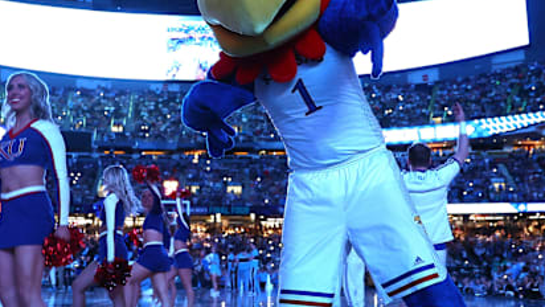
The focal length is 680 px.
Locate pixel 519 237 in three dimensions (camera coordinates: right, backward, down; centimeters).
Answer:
(1142, -3216, 387)

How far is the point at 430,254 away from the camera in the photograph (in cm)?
255

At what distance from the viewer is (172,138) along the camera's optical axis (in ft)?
122

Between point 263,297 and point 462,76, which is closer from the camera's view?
point 263,297

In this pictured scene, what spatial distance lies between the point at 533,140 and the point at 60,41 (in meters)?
26.7

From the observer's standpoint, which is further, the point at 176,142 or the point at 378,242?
the point at 176,142

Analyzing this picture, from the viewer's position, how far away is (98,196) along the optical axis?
32.9 m

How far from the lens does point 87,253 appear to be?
2420 centimetres

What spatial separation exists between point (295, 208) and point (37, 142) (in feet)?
6.46

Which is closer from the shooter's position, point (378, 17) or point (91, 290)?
point (378, 17)

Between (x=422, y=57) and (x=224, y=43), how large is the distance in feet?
120

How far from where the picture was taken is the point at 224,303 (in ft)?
44.5

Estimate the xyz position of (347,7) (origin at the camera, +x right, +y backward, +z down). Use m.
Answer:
(0.28, -2.55, -0.55)

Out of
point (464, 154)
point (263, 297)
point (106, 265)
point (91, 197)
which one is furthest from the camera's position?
point (91, 197)

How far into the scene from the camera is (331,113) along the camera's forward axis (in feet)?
8.88

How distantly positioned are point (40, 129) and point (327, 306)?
227 cm

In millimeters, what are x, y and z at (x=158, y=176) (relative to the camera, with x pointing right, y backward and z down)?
(-1207, -7095, 243)

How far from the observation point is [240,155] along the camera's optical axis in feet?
124

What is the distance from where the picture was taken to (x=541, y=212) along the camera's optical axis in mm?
29443

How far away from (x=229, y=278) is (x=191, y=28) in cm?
1910

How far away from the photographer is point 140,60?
3977 cm

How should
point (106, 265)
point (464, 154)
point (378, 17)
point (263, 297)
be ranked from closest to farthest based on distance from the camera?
point (378, 17), point (464, 154), point (106, 265), point (263, 297)

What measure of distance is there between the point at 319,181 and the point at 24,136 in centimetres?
211
